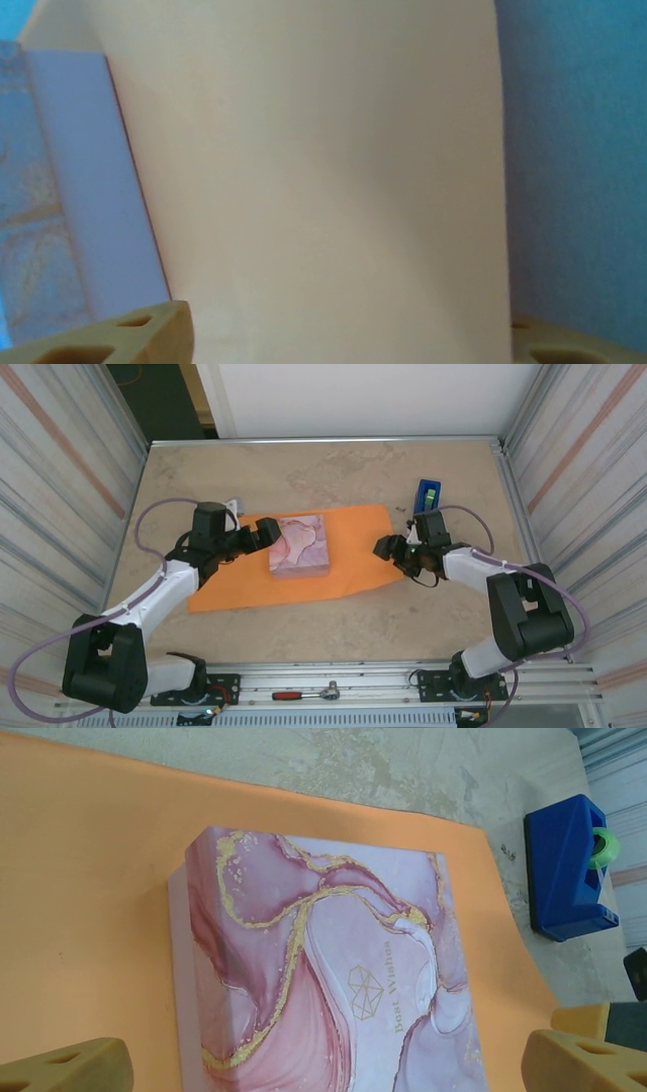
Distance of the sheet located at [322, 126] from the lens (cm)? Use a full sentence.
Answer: The distance between the lens and the sheet located at [322, 126] is 13.4 cm.
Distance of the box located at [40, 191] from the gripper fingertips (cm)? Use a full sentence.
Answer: The distance separating the box located at [40, 191] from the fingertips is 15.5 cm.
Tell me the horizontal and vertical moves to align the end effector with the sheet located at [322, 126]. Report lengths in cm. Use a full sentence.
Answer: Lining the jaws up with the sheet located at [322, 126] requires a translation of 0.2 cm to the left and 2.6 cm up.
